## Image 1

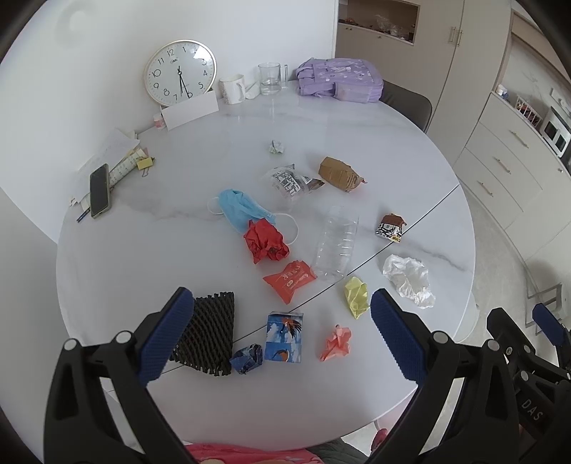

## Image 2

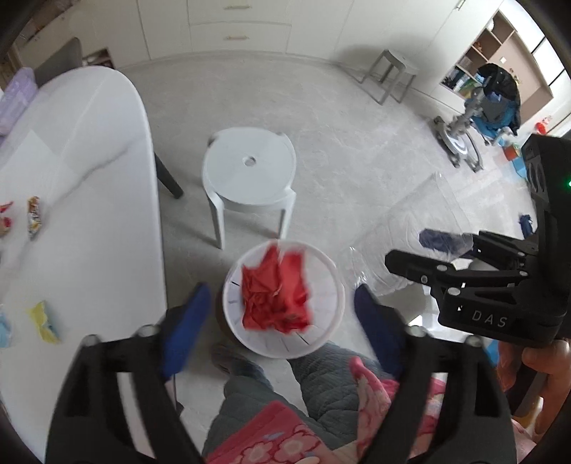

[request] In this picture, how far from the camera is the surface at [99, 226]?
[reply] Approx. 7.6 in.
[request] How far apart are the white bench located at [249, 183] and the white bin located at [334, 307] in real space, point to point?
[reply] Approx. 14.8 in.
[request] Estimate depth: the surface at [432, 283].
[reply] Approx. 4.1 in.
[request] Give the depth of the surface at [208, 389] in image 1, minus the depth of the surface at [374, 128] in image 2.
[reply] -39.9 in.
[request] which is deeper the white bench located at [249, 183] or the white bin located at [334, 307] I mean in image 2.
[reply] The white bench.
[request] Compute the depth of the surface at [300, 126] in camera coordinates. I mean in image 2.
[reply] Approx. 46.3 in.
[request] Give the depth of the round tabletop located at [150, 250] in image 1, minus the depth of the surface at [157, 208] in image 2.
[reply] 6.8 in.
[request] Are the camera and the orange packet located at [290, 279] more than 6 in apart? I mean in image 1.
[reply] Yes.
